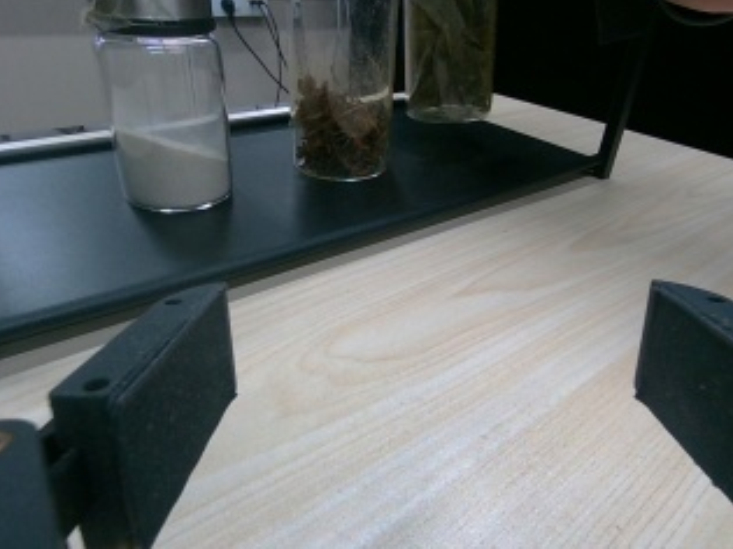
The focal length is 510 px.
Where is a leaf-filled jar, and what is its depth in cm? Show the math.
Position in the image: (450, 54)
Edges: (406, 56), (494, 56)
Apparent span = 494 - 406 = 88 px
True span ≈ 6.2 cm
Distance = focal length × true span / apparent span = 510 × 6.2 / 88 = 35.9 cm
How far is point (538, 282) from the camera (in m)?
0.248
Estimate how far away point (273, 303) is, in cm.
21.9
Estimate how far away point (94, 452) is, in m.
0.062
